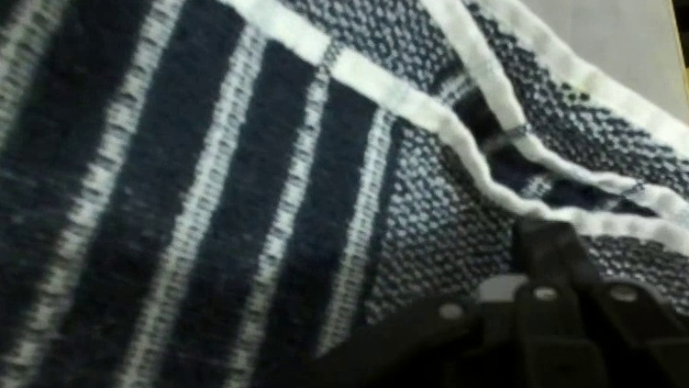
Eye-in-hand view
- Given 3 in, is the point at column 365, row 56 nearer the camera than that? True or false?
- False.
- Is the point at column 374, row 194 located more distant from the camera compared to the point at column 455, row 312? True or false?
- True.
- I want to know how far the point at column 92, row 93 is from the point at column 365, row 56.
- In the real scene, the point at column 92, row 93 and the point at column 365, row 56 are separated by 2.6 in, point to point.
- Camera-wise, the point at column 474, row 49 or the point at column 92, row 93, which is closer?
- Of the point at column 92, row 93 and the point at column 474, row 49, the one nearer the lens is the point at column 92, row 93.
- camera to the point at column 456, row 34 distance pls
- The camera sees the point at column 456, row 34 at a depth of 6.9 in.
